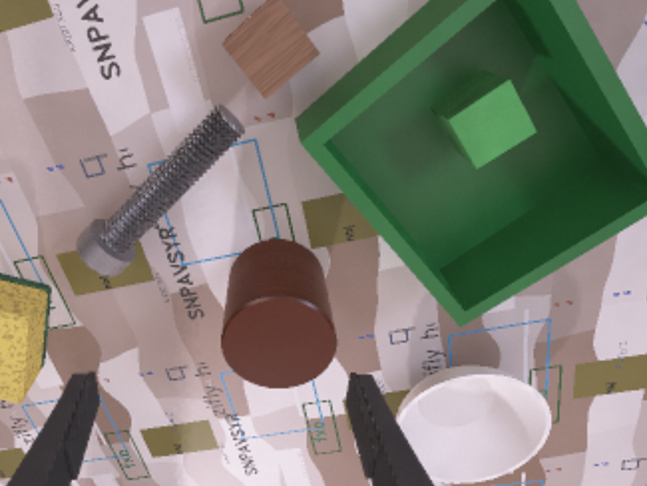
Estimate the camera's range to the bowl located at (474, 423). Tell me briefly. 367 mm, roughly.
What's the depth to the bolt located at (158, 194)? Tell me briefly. Close to 247 mm.
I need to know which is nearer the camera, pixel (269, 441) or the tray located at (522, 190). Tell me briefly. Should be the tray located at (522, 190).
